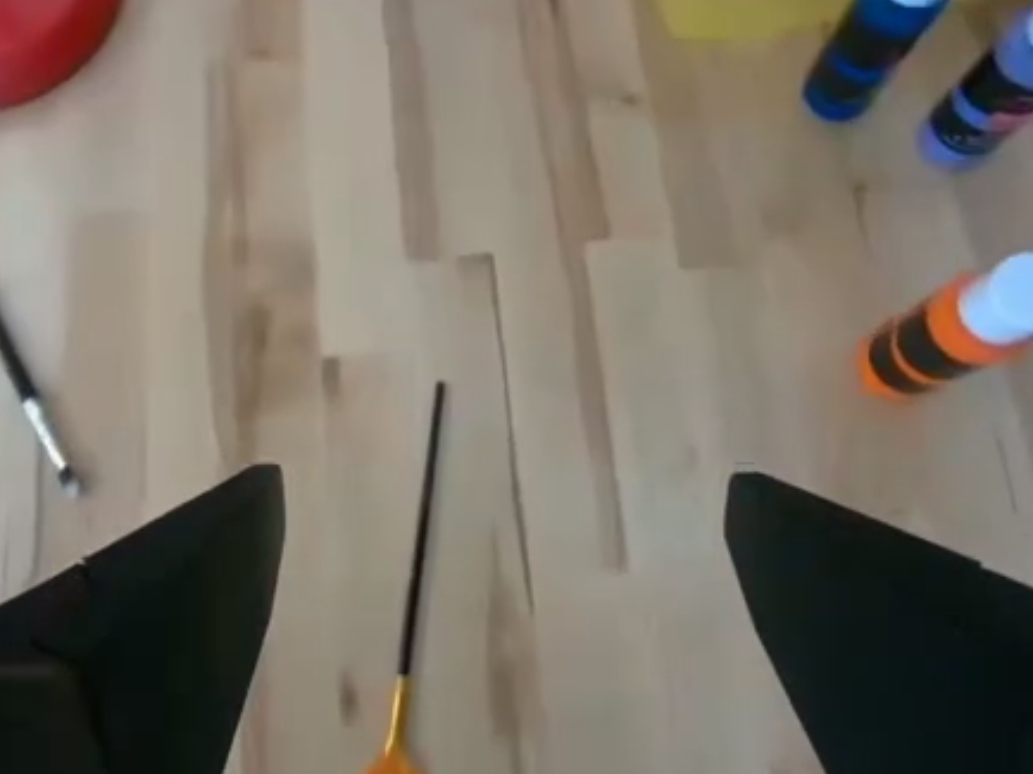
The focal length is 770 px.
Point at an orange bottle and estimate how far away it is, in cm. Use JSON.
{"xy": [993, 310], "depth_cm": 25.6}
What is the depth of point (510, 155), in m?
0.391
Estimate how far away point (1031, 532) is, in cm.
32.4
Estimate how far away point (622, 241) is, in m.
0.374
